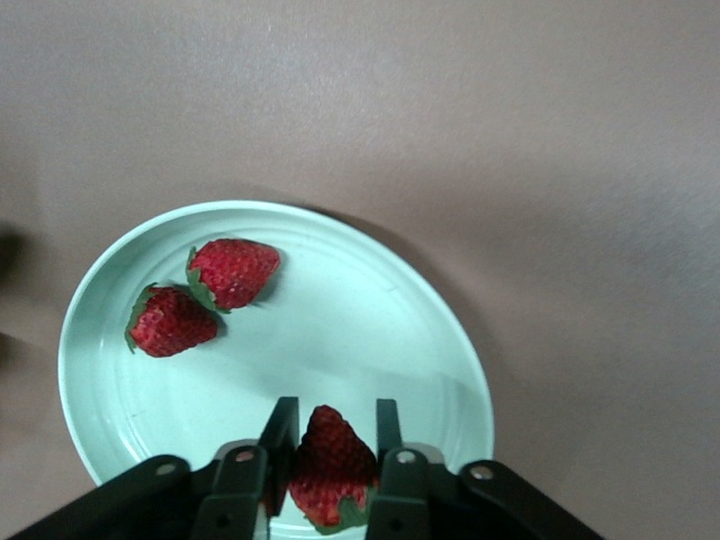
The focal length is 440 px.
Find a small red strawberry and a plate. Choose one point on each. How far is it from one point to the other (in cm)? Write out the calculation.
Small red strawberry: pixel (231, 269), depth ≈ 17.3 cm
Plate: pixel (345, 331), depth ≈ 19.7 cm
Offset in the image plane ≈ 5.3 cm
Depth offset = 19.7 - 17.3 = 2.4 cm
Straight-line distance = √(offset in the image plane² + depth offset²) = √(5.3² + 2.4²) = 5.8 cm
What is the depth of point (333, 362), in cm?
20.2
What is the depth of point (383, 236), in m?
0.187
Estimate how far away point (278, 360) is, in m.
0.207
